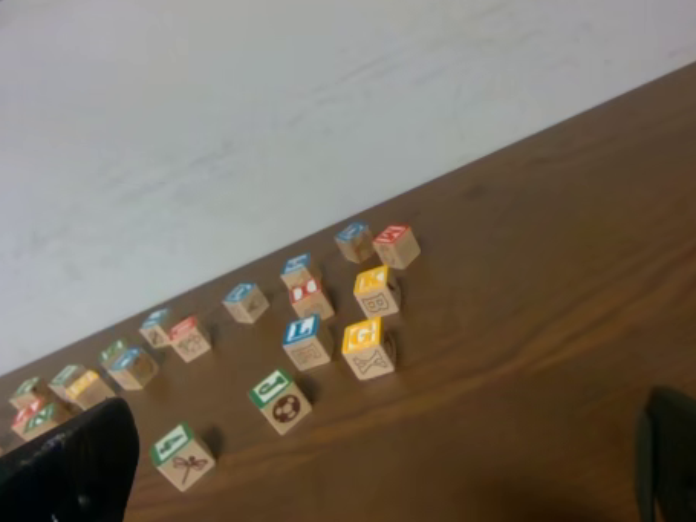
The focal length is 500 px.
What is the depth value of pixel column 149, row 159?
Roughly 0.591 metres.
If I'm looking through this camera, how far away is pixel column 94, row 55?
Roughly 0.539 metres.
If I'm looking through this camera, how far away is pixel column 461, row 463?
Roughly 0.277 metres.
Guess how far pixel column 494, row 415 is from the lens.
Roughly 0.292 metres.
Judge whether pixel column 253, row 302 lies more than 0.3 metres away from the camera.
Yep.
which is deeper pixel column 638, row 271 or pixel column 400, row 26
Pixel column 400, row 26.
